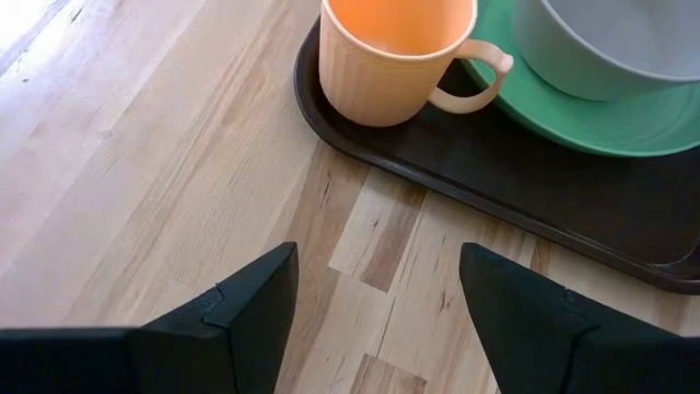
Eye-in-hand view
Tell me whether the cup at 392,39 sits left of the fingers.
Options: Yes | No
No

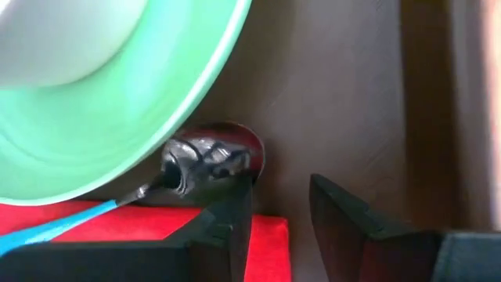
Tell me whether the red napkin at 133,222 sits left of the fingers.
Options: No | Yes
Yes

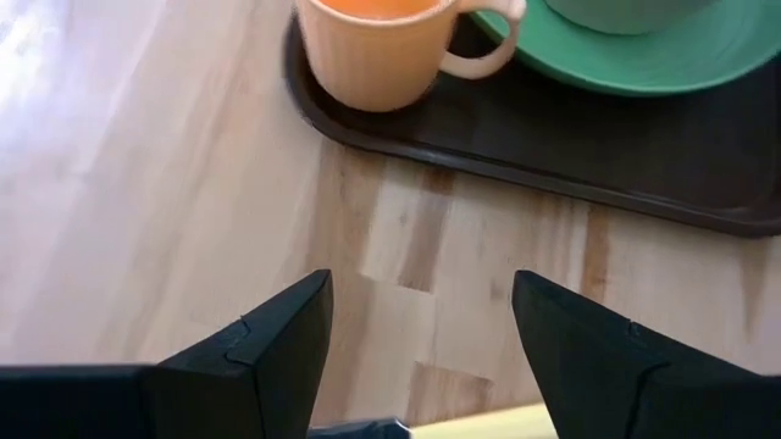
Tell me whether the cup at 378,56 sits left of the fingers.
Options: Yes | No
Yes

